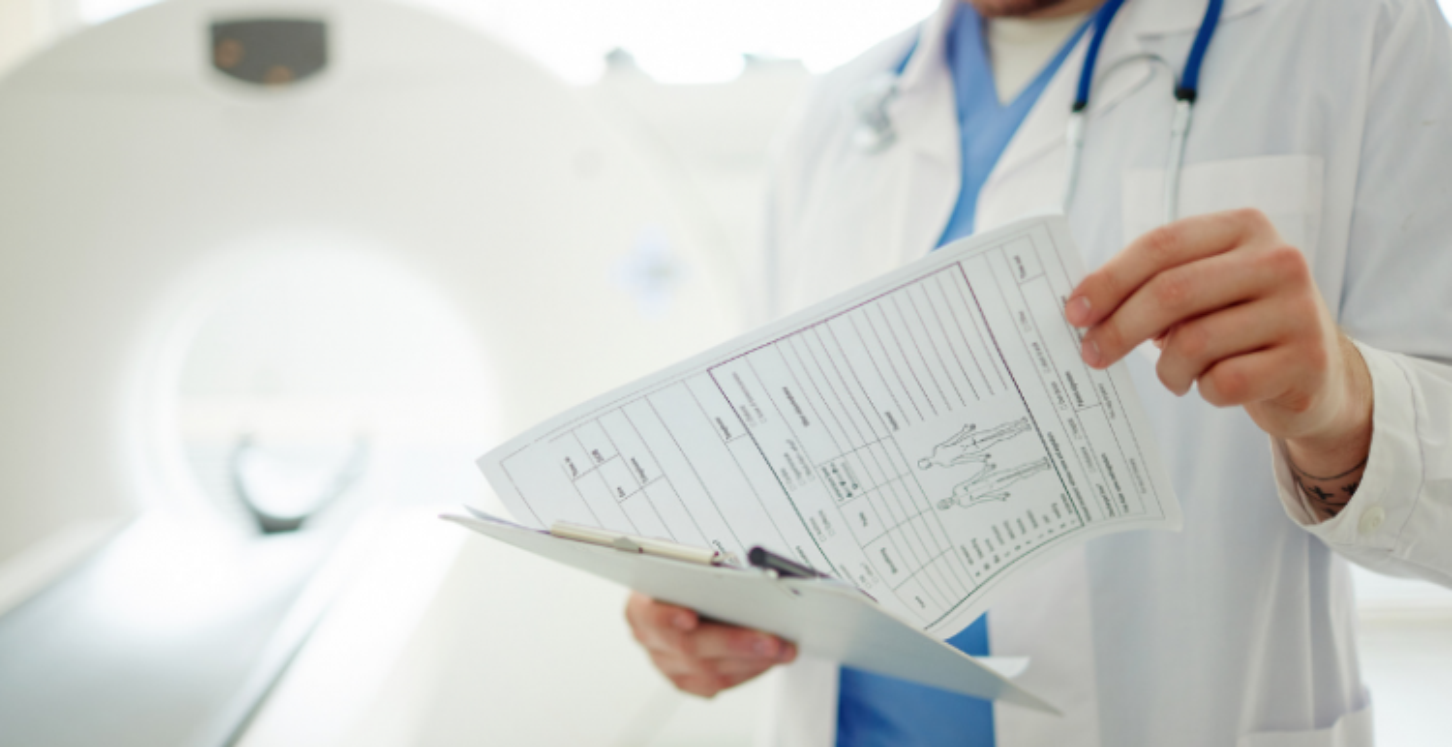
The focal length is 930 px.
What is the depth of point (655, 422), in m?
0.42
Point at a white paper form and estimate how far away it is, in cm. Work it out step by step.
Pixel: (870, 438)
Edge pixels: (492, 478), (1137, 403)
Size in pixels = sqrt((1137 - 492)**2 + (478 - 403)**2) = 649 px
Physical size ~ 29.7 cm
Distance = focal length * physical size / size in pixels = 930 * 29.7 / 649 = 42.6 cm
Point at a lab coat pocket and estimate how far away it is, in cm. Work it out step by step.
Pixel: (1232, 192)
Edge pixels: (1121, 194), (1321, 192)
Size in pixels = sqrt((1321 - 1121)**2 + (194 - 192)**2) = 200 px
Physical size ~ 11.1 cm
Distance = focal length * physical size / size in pixels = 930 * 11.1 / 200 = 51.6 cm
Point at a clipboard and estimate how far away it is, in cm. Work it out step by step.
Pixel: (779, 608)
Edge pixels: (448, 515), (1058, 713)
Size in pixels = sqrt((1058 - 448)**2 + (713 - 515)**2) = 641 px
Physical size ~ 27.9 cm
Distance = focal length * physical size / size in pixels = 930 * 27.9 / 641 = 40.5 cm
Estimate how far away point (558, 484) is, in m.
0.42
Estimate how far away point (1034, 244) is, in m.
0.39
